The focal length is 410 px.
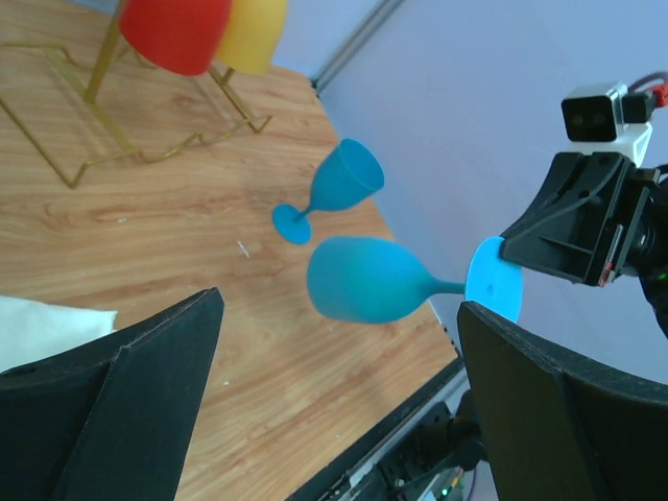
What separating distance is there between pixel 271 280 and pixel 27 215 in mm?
283

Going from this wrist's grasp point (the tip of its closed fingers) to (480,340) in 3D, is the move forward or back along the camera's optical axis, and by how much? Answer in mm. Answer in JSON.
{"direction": "back", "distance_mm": 25}

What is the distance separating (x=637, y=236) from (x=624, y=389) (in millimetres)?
319

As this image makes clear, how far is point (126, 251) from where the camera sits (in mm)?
446

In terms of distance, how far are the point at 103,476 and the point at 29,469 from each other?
19mm

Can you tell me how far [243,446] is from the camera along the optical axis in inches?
16.84

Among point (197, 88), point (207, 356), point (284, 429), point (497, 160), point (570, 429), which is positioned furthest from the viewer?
point (497, 160)

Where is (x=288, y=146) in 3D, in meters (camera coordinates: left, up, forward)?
(0.096, 0.198, 0.751)

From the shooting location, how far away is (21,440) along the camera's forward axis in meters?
0.06

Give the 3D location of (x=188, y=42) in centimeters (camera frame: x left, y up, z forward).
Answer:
(13.3, 18.5, 35.2)

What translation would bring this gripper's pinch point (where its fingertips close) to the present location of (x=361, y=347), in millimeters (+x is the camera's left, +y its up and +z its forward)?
(-33, -124, 476)

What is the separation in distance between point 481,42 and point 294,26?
1.193ft

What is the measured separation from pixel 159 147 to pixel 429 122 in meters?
0.54

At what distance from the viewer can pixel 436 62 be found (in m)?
0.82

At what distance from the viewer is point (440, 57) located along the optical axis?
0.81 m

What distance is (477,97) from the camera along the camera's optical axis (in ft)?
2.55

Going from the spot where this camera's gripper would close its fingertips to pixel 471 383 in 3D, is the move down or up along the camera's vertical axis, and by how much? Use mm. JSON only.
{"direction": "down", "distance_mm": 24}

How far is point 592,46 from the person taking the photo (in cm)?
65.7

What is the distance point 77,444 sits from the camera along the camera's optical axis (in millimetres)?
70

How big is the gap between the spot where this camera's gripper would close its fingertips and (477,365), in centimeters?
5.2

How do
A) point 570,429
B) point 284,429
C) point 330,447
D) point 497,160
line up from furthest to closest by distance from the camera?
1. point 497,160
2. point 330,447
3. point 284,429
4. point 570,429

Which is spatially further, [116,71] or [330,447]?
[116,71]

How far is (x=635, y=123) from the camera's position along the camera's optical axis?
0.32 meters

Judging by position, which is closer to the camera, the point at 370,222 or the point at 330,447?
the point at 330,447

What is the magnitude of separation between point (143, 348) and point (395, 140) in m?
0.87

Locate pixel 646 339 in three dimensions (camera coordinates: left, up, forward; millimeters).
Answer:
(-509, -142, 670)

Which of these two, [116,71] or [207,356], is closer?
[207,356]
